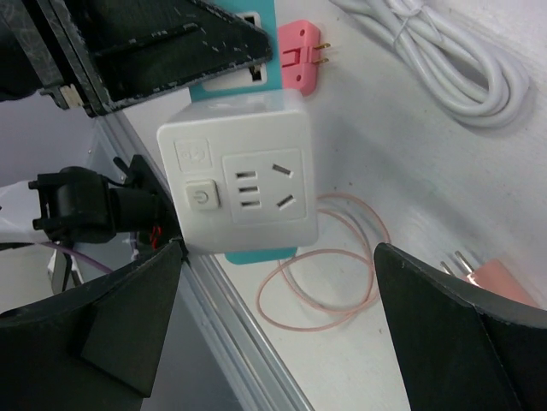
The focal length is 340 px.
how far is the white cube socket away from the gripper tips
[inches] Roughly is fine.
2 inches
